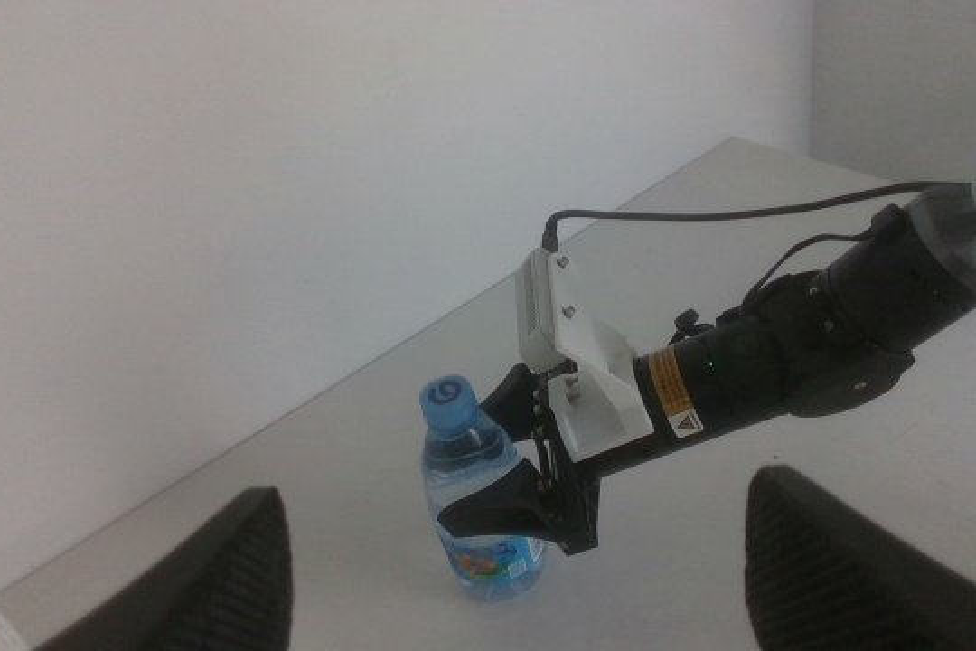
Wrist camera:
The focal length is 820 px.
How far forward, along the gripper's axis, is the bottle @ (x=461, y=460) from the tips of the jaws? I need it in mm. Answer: 301mm
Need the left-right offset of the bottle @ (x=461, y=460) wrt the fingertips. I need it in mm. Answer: Left by 25mm
